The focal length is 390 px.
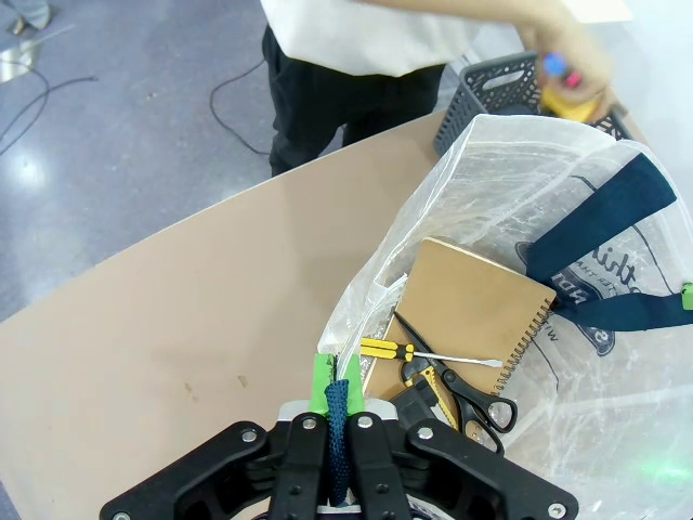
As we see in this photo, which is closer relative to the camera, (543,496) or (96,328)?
(543,496)

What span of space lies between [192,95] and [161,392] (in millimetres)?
1448

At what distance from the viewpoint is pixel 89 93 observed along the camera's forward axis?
4.615 feet

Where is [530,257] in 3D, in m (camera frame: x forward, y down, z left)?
(0.314, -0.010, -0.166)

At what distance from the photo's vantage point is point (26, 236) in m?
1.221

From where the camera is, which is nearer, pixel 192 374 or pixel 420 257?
pixel 420 257

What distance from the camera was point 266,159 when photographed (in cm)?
142.4

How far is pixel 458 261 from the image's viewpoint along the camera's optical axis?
323 mm

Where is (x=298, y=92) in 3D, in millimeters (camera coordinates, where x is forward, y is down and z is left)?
(559, -269, 62)

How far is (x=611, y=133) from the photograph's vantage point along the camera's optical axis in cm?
37.5

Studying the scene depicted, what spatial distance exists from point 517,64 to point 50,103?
1.934m

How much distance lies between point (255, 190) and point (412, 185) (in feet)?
0.627

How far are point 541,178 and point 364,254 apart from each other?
0.250m

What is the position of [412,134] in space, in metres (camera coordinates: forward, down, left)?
(0.495, -0.177, -0.097)

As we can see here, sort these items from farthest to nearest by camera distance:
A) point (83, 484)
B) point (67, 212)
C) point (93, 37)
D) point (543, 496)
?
point (93, 37) > point (67, 212) > point (83, 484) > point (543, 496)

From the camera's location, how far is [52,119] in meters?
1.353

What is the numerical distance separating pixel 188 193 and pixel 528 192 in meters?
1.321

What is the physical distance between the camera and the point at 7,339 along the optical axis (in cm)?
35.7

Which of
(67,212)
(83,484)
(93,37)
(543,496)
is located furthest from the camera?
(93,37)

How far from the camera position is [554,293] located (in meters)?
0.314

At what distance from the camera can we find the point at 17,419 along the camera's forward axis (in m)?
0.333

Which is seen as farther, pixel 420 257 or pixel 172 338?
pixel 172 338

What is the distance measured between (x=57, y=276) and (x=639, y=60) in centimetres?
216.2
